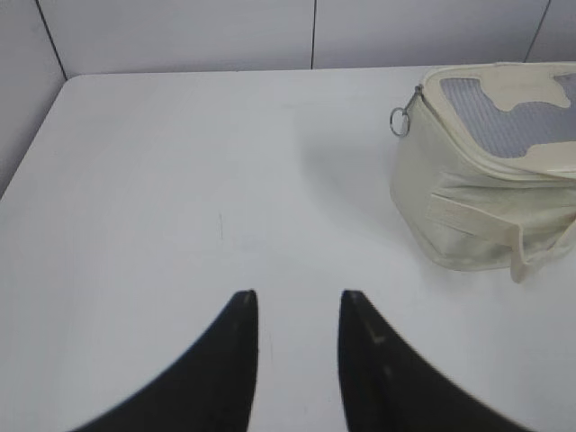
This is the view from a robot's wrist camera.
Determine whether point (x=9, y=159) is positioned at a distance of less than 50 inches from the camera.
yes

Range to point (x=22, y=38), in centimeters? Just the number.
60.1

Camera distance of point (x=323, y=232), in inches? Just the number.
18.7

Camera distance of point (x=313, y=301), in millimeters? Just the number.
415

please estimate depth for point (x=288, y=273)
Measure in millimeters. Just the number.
437

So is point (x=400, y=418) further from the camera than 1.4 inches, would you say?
yes

